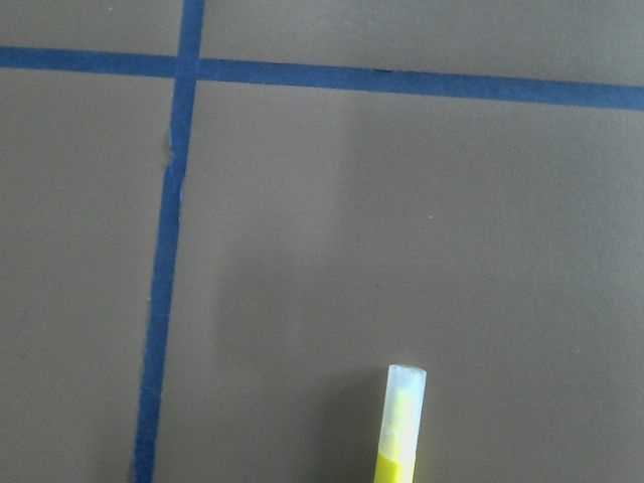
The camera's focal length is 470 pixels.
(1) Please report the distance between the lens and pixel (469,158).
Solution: Somewhere near 202 mm.
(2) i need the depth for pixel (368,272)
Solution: I'd say 205 mm.
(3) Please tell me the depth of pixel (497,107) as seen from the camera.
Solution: Its depth is about 202 mm.
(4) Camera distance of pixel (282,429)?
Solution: 206 mm or so.
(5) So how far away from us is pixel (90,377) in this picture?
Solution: Roughly 213 mm from the viewpoint.
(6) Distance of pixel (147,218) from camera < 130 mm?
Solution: nope
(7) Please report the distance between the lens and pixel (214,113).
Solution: The camera is 211 mm from pixel (214,113).
